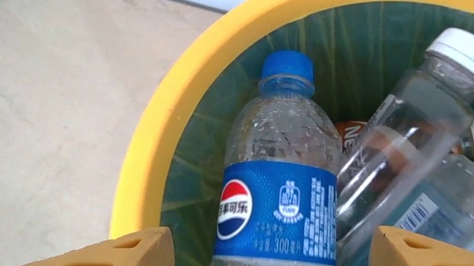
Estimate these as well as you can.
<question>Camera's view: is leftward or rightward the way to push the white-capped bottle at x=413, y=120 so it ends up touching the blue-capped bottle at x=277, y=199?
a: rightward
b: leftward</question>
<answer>b</answer>
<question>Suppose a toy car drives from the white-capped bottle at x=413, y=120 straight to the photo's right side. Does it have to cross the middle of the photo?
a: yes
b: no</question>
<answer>b</answer>
